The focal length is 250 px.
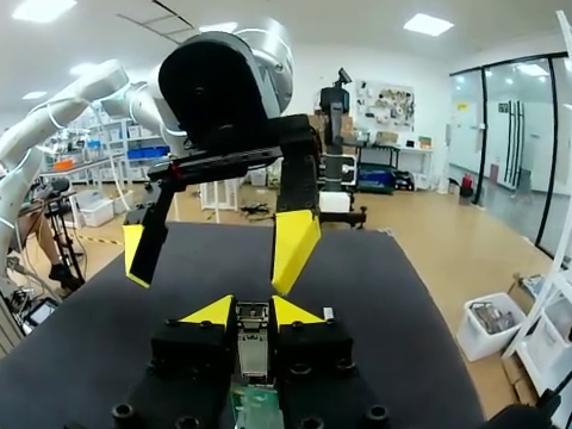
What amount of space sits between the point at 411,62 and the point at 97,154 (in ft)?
16.982

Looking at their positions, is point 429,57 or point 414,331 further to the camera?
point 429,57

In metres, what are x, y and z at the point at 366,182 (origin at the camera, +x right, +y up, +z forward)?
(1.186, 0.454, 3.549)

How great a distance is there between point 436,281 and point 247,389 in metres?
1.896

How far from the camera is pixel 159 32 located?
97.45 inches

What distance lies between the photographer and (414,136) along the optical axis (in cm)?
373.5

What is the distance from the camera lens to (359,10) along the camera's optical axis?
2.221 meters

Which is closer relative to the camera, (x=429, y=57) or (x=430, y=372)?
(x=430, y=372)

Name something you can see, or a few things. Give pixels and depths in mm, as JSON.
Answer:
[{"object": "small silver optical module", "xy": [252, 349], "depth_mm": 102}]

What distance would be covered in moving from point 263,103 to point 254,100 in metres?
0.010

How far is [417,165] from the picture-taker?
3.880 meters

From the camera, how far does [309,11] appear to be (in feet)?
7.785

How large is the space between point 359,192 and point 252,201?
1.566 meters

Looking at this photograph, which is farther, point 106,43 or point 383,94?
point 383,94

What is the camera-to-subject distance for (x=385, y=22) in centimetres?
243.0

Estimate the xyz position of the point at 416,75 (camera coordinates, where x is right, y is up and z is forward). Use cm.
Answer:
(228.2, 230.3, 337.8)

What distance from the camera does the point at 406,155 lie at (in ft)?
12.614

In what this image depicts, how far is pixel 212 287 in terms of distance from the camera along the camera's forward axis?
0.432 meters
